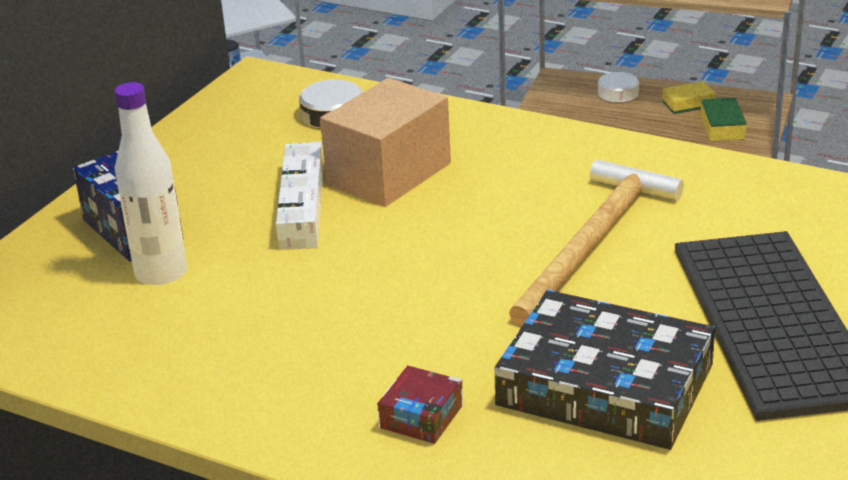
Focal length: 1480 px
From the camera's point of view, is the spot at (749,396) more than 2.6 m away?
Nope.
From the camera's point of view, is the can at pixel (325,99) more than 0.8 m away?
Yep.
From the camera's point of view, is the bottle at pixel (147,194) more than 0.82 m away?
Yep.
From the camera's point of view, is the box at pixel (300,196) more than 0.7 m away?
Yep.
